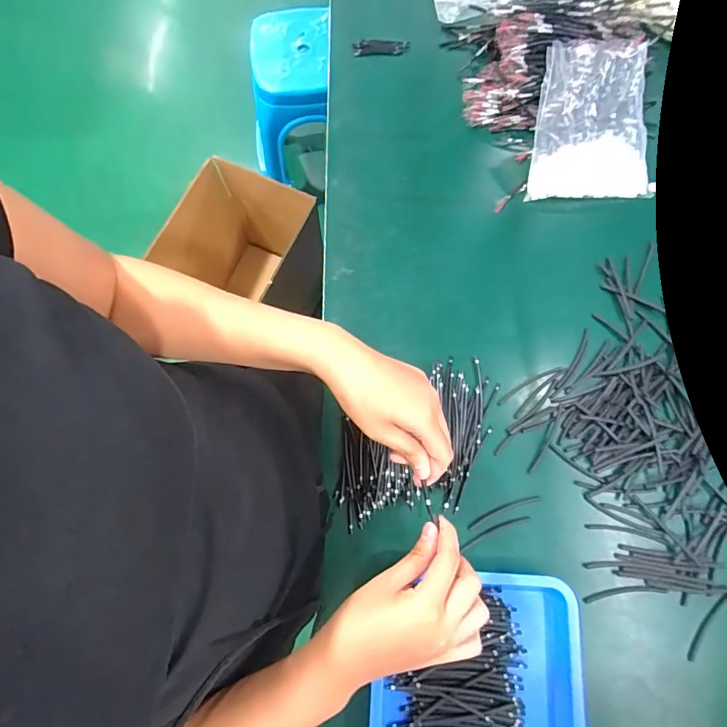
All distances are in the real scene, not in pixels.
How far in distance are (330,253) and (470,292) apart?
240mm

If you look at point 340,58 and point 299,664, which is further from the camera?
point 340,58

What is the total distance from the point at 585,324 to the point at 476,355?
18.7 centimetres

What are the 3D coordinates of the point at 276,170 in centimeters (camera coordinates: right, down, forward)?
(-26.4, -58.7, 134.4)

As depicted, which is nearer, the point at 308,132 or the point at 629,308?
the point at 629,308

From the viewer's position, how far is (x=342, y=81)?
0.83 metres

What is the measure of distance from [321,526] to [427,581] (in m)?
0.13

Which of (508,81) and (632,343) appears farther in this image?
(508,81)

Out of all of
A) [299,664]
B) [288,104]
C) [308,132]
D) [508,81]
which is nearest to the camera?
[299,664]

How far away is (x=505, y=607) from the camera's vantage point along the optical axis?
1.947 ft

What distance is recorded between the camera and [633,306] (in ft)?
2.34

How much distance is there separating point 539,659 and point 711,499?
33.7cm

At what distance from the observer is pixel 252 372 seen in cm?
47.9

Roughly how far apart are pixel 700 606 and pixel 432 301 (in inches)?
22.57

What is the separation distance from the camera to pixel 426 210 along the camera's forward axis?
761 millimetres

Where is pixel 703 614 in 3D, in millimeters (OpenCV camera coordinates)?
(469, 347, 611)

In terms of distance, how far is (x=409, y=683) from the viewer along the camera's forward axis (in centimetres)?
56.0

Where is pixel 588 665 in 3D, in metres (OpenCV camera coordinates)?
(0.299, 0.402, 0.588)

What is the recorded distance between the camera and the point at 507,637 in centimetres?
58.1

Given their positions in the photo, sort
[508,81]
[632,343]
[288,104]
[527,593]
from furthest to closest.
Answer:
[288,104]
[508,81]
[632,343]
[527,593]

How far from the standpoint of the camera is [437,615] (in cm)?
32.3

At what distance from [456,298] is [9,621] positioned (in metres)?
0.65

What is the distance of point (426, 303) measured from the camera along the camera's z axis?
713 mm
